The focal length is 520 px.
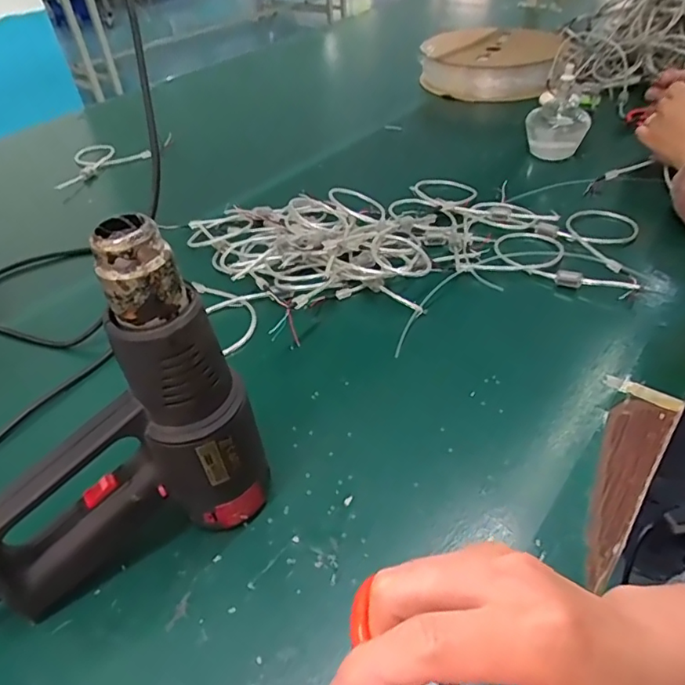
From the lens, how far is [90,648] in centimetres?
32.5

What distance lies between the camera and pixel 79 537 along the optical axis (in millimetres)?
328

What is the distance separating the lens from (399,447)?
422 mm

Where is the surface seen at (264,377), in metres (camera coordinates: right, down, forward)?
(-0.072, 0.032, 0.479)

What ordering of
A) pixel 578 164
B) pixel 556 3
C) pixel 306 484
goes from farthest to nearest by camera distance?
pixel 556 3
pixel 578 164
pixel 306 484

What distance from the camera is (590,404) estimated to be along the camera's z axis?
0.43m

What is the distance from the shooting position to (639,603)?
8.48 inches

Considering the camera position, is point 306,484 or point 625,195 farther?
point 625,195

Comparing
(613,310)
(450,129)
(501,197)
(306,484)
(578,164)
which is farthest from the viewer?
(450,129)

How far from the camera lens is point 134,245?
24.8 cm

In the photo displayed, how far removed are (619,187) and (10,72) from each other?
1.71 metres

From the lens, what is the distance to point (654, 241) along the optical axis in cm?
62.5

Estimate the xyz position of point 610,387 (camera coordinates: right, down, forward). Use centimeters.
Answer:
(23.2, 3.9, 45.0)

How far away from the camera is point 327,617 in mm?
326

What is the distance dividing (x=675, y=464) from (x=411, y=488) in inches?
17.17

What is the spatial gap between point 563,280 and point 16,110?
67.22 inches

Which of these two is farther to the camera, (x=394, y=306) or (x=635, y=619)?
(x=394, y=306)

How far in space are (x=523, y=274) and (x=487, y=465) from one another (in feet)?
0.85

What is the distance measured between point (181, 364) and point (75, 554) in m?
0.15

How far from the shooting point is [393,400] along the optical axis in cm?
46.0

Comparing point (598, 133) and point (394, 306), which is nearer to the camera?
point (394, 306)

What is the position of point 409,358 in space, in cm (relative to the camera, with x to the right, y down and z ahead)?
(6.4, 1.5, 49.1)

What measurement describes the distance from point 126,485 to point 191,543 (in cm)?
7.1
